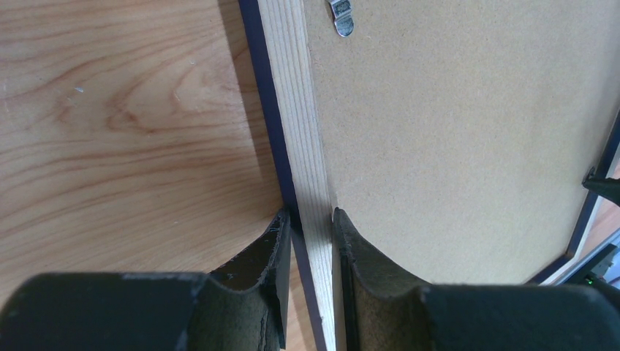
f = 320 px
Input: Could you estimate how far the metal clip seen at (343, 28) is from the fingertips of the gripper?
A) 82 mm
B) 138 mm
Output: A) 82 mm
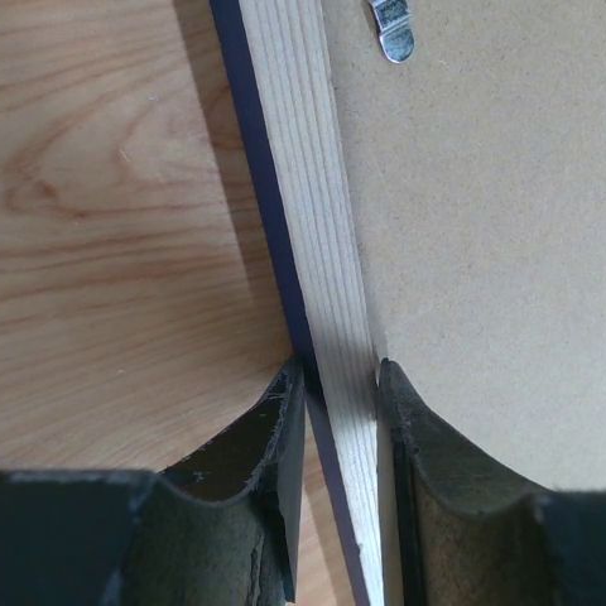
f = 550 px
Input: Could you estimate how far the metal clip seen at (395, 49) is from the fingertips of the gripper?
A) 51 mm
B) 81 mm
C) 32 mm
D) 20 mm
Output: B) 81 mm
